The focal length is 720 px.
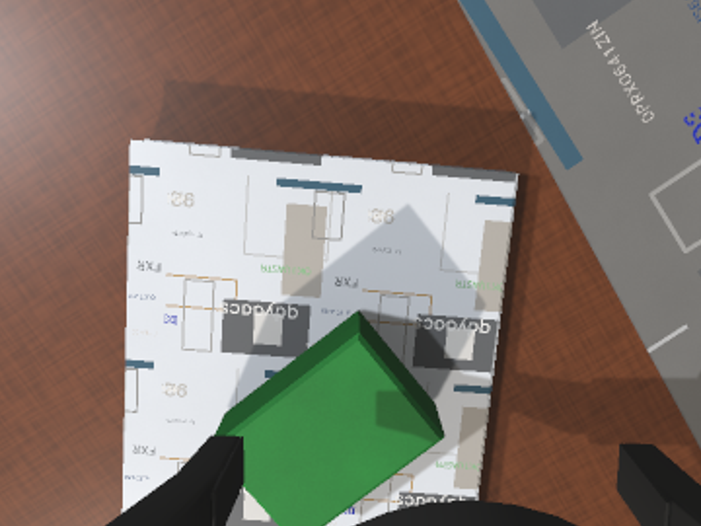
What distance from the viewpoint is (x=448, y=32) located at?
0.236 meters

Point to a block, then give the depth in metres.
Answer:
(332, 427), 0.212 metres

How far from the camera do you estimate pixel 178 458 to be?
246mm

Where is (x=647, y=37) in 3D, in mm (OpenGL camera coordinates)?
(98, 74, -236)

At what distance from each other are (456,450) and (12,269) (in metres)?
0.165

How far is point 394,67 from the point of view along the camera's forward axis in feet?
0.782

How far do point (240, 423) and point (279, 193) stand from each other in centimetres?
7.2

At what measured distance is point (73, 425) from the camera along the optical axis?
0.857 feet

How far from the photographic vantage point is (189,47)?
0.238 meters

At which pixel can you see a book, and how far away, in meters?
(285,283), 0.235 meters

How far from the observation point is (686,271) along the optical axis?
0.250 metres

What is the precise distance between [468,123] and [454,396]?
9.2 cm

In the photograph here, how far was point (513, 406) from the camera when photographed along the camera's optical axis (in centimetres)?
25.9

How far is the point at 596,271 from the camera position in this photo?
0.250 m

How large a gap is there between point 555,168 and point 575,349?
65mm

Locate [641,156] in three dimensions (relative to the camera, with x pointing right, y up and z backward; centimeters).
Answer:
(9.9, 3.6, -24.3)
